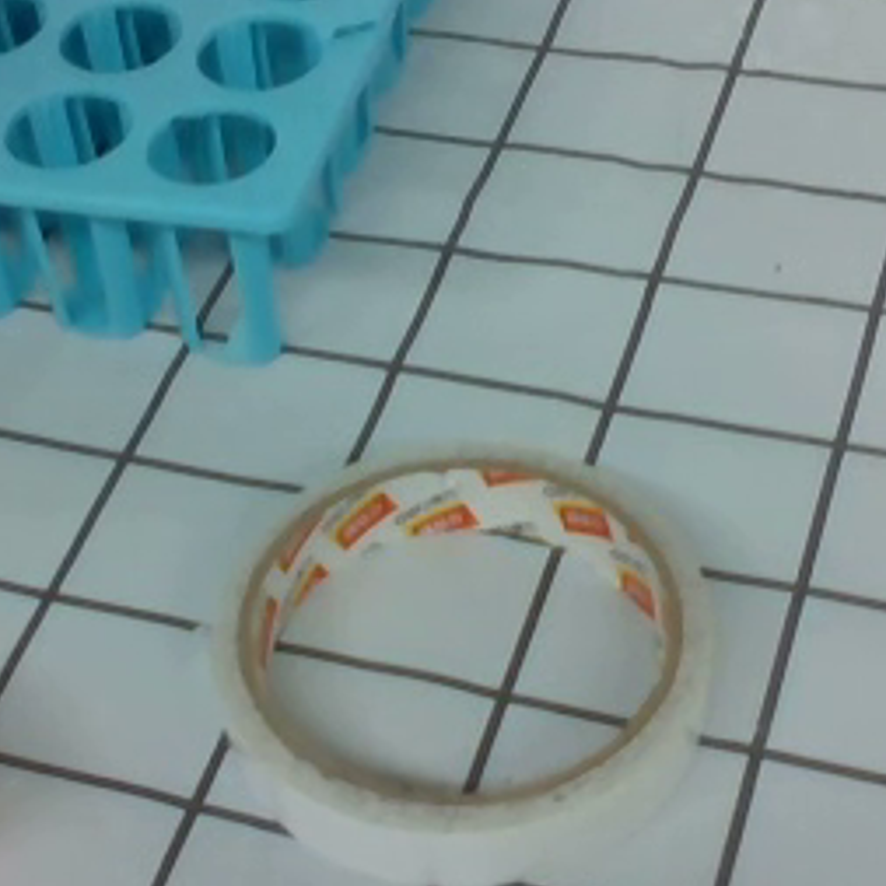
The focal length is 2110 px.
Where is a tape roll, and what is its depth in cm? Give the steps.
Position in the image: (404, 831)
Edge pixels: (211, 668), (709, 668)
Size in pixels = 709 - 211 = 498 px
Real size: about 9.2 cm
Distance from the camera = focal length * real size / size in pixels = 2110 * 9.2 / 498 = 39.0 cm
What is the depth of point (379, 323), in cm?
47.8
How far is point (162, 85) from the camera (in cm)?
46.5
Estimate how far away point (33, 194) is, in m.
0.45
